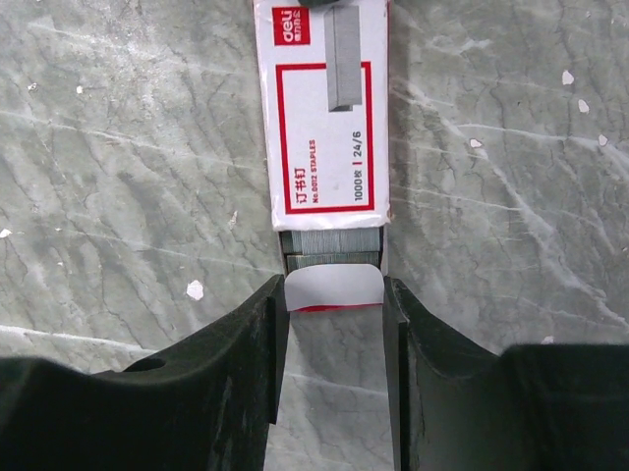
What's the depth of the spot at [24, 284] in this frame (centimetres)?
Approximately 16.3 cm.
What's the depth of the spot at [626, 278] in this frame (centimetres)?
Approximately 14.3 cm.
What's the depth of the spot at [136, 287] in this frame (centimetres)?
Approximately 16.0 cm.
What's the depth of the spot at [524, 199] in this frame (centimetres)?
Approximately 14.0 cm.
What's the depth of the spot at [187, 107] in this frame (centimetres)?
Approximately 14.3 cm.
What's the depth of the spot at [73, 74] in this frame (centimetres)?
Approximately 14.3 cm.
